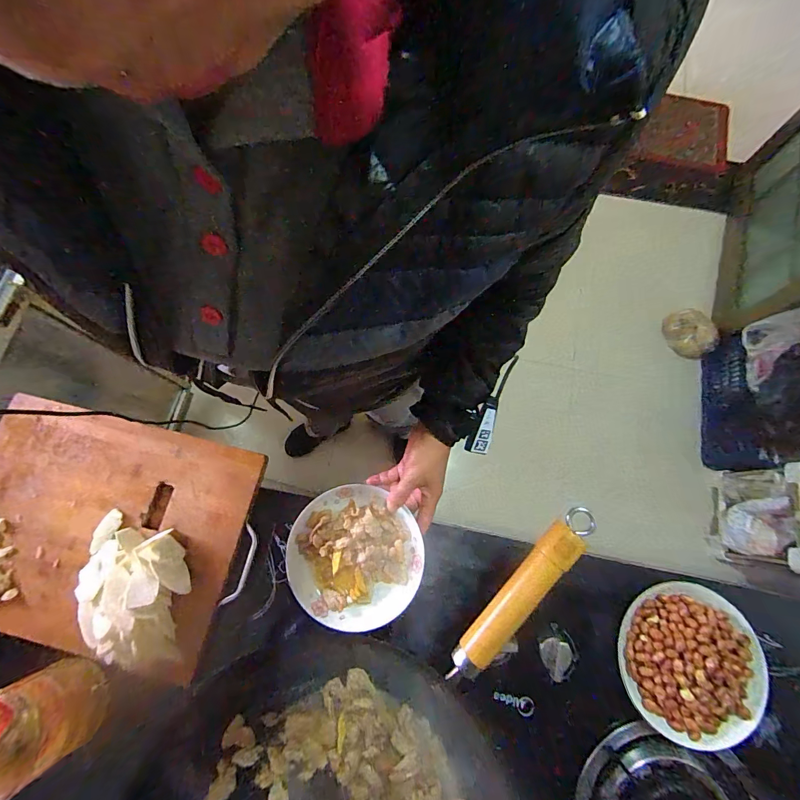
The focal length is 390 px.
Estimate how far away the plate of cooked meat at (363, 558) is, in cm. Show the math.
Opposite edges: (355, 483), (355, 634)
Real span ≈ 19.6 cm
Span in pixels = 634 - 483 = 151 px
Distance from the camera = focal length · real span / span in pixels = 390 · 19.6 / 151 = 50.6 cm
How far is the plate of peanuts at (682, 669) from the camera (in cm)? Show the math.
Opposite edges: (693, 582), (693, 749)
Real span ≈ 20.5 cm
Span in pixels = 749 - 582 = 167 px
Distance from the camera = focal length · real span / span in pixels = 390 · 20.5 / 167 = 47.9 cm
